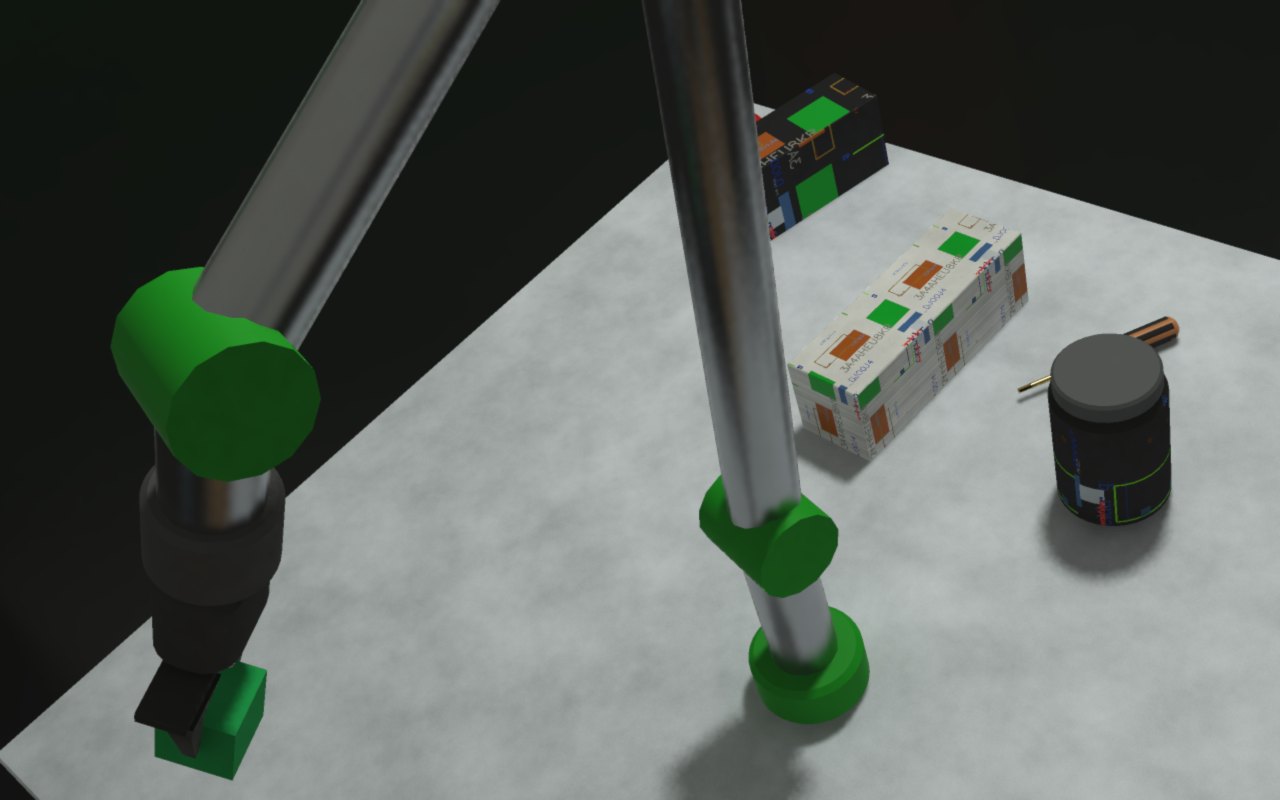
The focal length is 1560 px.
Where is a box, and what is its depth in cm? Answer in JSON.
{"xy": [818, 149], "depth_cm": 131.4}
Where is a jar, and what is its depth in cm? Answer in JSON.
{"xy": [1110, 429], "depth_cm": 96.9}
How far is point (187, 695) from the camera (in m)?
0.66
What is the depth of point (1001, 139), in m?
2.33
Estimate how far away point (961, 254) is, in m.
1.16
